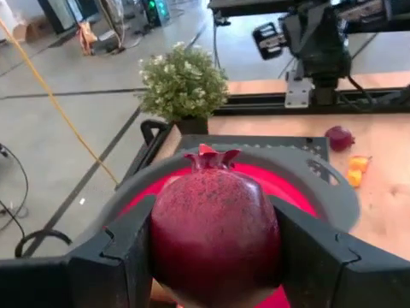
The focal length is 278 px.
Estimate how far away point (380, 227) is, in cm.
40.3
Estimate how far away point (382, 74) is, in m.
0.681
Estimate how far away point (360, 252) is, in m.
0.062
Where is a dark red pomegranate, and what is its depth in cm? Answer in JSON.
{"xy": [214, 227], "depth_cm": 7.8}
